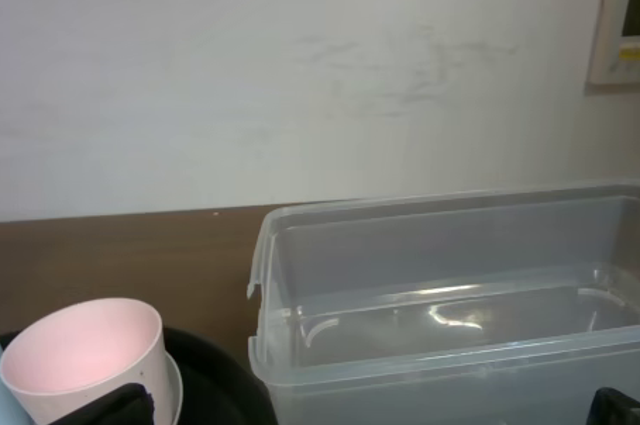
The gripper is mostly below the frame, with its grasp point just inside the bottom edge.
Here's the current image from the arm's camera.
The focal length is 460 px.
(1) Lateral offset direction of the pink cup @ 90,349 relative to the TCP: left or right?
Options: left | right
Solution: left
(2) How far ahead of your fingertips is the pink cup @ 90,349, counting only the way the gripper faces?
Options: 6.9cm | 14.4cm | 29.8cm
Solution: 14.4cm
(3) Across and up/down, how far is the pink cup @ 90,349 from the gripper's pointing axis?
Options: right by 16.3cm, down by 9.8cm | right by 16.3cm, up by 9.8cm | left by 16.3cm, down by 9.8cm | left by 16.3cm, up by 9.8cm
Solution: left by 16.3cm, down by 9.8cm
